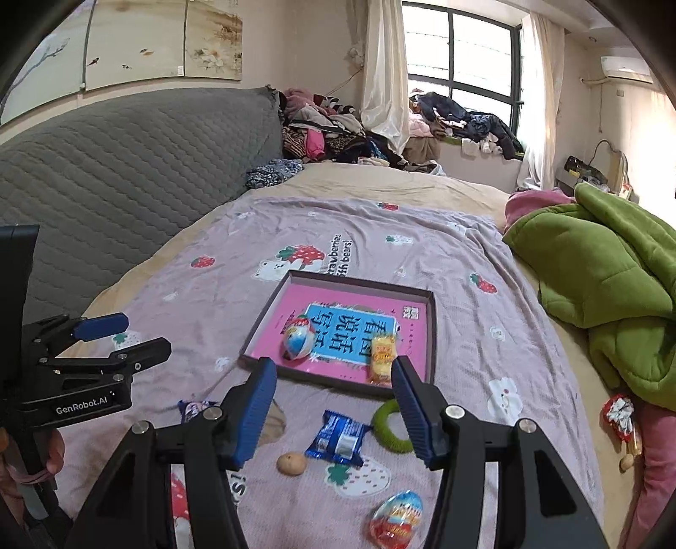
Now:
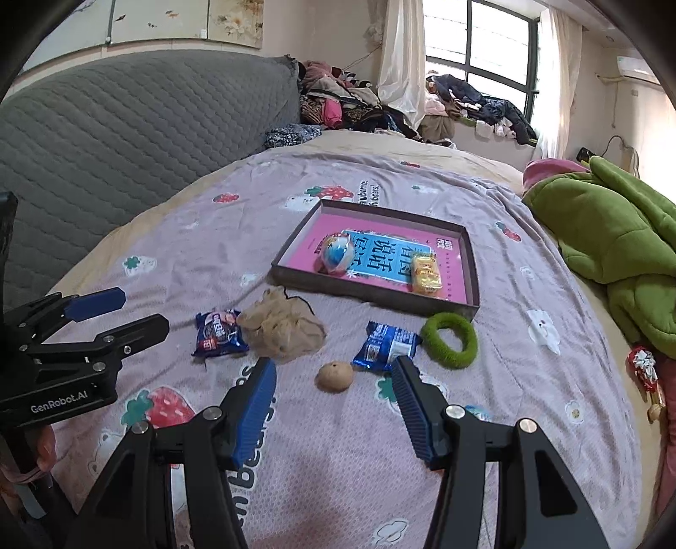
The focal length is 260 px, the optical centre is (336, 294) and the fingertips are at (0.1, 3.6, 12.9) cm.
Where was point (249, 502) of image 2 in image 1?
out of view
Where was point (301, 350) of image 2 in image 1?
[263, 441]
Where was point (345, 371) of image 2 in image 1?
[298, 463]
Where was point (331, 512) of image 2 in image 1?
out of view
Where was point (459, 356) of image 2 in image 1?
[405, 444]
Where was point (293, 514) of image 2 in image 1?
out of view
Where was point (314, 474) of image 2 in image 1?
[274, 538]
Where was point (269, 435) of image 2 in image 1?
[241, 508]
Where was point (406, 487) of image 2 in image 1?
out of view
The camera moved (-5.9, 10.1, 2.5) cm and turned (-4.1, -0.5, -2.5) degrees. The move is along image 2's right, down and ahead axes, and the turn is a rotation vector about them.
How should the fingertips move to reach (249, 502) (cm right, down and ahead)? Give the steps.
Match in image 1: out of view, so can't triangulate
Depth by eye ≈ 15.6 cm
Right of the camera ≈ -7.2 cm
Down from the camera ≈ 17.4 cm
Offset = (right, down, depth) − fingertips = (-7.2, 17.4, 15.6) − (0.1, 3.6, 12.9) = (-7.3, 13.8, 2.7) cm
Would closing now pinch that exact spot? no
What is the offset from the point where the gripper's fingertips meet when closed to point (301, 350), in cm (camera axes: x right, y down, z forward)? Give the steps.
Match in image 1: (263, 441)
Lens distortion: too large to triangulate
Depth by eye ≈ 26.9 cm
Right of the camera = (x − centre x) × depth ÷ focal length = (301 − 336) × 26.9 ÷ 260 = -3.6 cm
Down from the camera = (y − centre y) × depth ÷ focal length = (350 − 294) × 26.9 ÷ 260 = 5.8 cm
Offset = (right, down, depth) − fingertips = (-3.6, 5.8, 26.9) − (0.1, 3.6, 12.9) = (-3.7, 2.2, 14.0) cm
Would closing now pinch that exact spot? no
